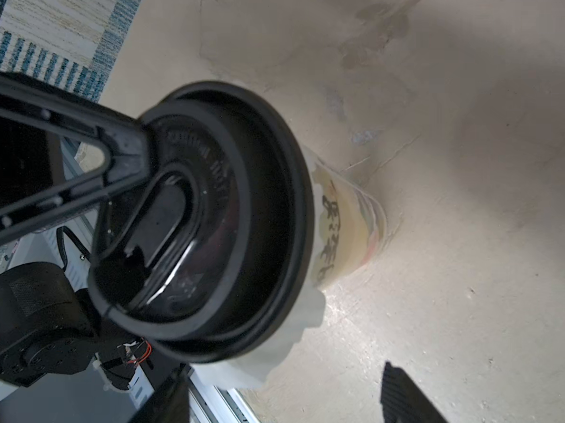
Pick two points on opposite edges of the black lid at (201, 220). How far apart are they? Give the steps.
Real size ≈ 6.2 cm
Edges: (140, 193), (306, 266)
Apparent size = √((306 − 140)² + (266 − 193)²) = 181 px
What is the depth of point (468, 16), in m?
0.236
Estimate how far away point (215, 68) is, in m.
0.357
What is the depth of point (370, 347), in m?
0.255
